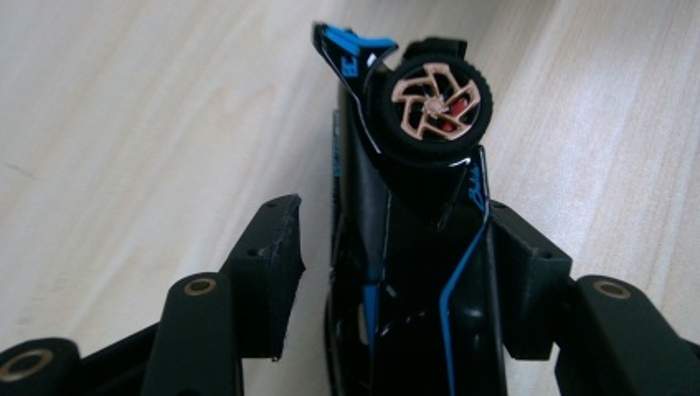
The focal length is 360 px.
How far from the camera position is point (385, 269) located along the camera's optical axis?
0.071m

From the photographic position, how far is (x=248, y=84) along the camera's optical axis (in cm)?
15.3

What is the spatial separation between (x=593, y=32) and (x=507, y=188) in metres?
0.070

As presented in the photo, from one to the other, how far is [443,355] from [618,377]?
0.093 feet

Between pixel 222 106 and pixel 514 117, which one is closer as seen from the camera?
pixel 514 117

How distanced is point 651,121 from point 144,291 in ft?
0.648

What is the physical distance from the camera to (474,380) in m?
0.069

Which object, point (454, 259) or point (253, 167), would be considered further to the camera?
point (253, 167)

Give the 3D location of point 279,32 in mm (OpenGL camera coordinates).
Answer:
(-31, 73, -156)

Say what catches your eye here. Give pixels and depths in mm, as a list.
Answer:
- copper-spoked wheel [433,103]: 57 mm
- black toy car [413,231]: 70 mm

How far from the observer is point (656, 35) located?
5.14 inches

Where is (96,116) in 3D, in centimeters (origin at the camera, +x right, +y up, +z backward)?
(-11.5, 3.7, -16.2)

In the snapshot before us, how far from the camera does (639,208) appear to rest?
0.390 feet

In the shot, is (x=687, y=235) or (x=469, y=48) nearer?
(x=687, y=235)

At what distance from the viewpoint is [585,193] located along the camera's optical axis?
123 millimetres

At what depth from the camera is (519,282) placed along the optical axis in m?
0.070

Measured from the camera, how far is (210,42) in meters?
0.161

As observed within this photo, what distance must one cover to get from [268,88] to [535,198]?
4.44 inches
